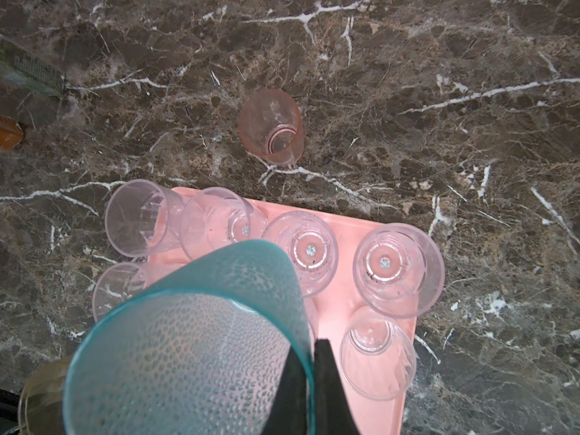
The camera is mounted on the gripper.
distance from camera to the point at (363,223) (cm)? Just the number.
31.1
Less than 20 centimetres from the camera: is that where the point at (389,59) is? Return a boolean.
False
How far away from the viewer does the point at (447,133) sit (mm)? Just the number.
304
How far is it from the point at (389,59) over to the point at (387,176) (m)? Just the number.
0.156
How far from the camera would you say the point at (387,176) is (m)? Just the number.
0.319
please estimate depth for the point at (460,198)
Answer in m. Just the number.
0.295
